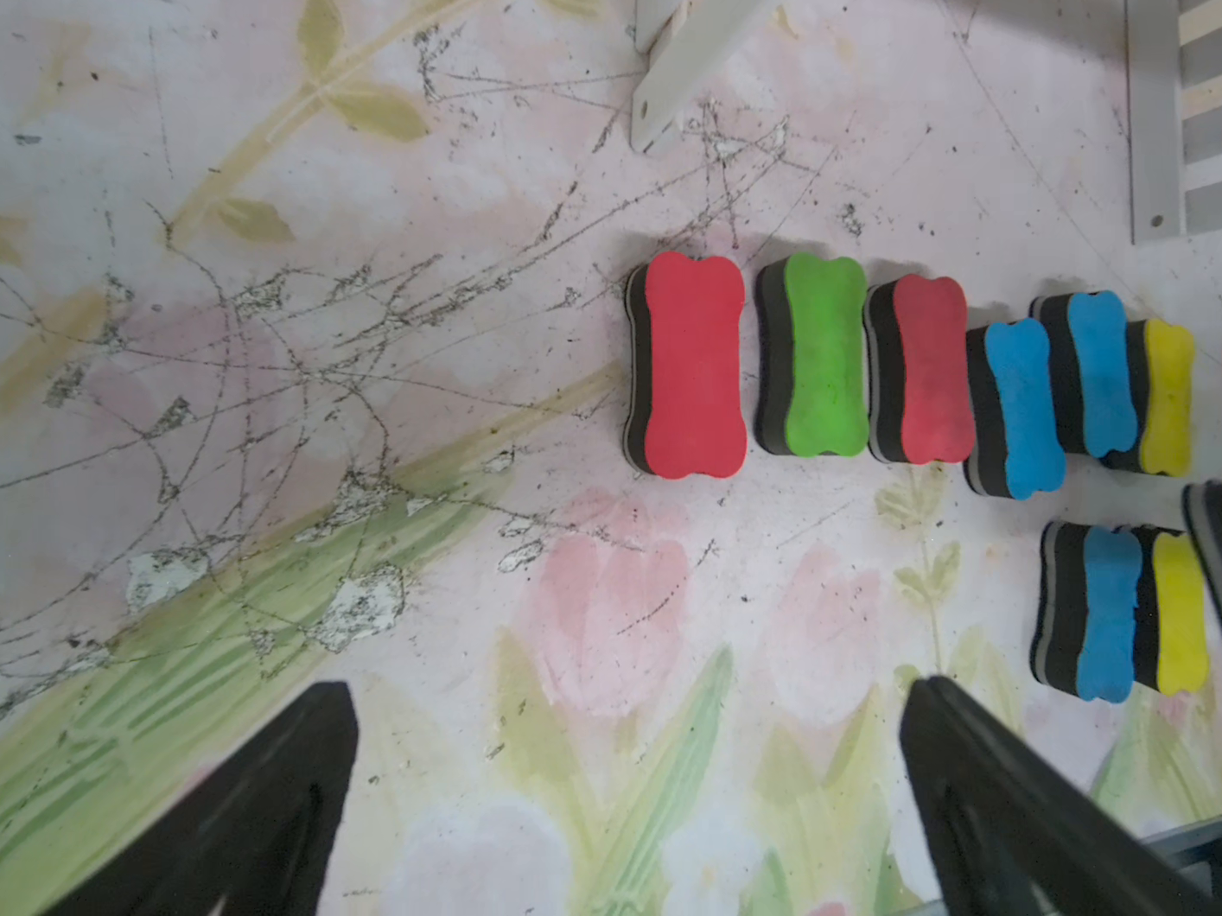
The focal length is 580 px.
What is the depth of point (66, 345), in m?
0.156
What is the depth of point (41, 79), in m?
0.157
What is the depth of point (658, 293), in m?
0.194
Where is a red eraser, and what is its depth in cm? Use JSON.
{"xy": [683, 435], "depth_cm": 19.4}
